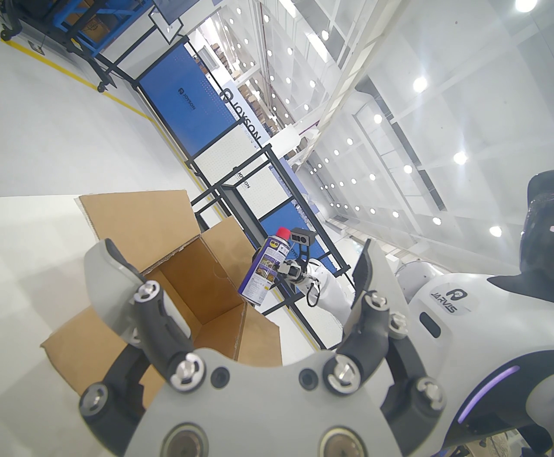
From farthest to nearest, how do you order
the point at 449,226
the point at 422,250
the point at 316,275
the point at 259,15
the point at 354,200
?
the point at 354,200 → the point at 422,250 → the point at 449,226 → the point at 259,15 → the point at 316,275

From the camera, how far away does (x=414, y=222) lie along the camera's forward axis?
5.81 metres

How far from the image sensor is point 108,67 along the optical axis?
8.107ft

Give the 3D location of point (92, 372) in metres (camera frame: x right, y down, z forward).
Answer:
(-0.247, 0.201, 0.275)

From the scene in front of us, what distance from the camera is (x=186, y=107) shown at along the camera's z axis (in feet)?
9.96

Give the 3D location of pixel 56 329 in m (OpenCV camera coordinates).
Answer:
(-0.317, 0.147, 0.290)

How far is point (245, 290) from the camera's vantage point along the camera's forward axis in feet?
1.49

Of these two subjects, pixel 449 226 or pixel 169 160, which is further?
pixel 449 226

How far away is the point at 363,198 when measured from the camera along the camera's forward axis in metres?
6.57

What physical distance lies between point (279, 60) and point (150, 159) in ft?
16.59

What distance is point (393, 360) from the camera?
0.251 ft

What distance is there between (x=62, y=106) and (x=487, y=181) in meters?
6.37

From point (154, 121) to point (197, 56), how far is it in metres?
1.16

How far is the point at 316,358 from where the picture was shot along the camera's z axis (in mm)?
62

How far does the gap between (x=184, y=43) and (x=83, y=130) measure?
2.39m

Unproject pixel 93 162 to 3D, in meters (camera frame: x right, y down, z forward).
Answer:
(-1.260, -0.516, 1.463)

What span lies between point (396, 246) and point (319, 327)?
4.58 m

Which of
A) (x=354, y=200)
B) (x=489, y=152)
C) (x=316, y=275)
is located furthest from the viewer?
(x=354, y=200)

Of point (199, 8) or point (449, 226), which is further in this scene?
point (449, 226)

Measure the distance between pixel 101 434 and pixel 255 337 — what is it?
466mm

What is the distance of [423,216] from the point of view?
548.8 centimetres

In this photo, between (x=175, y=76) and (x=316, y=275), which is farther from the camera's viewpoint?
(x=175, y=76)

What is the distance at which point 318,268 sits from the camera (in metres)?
0.65
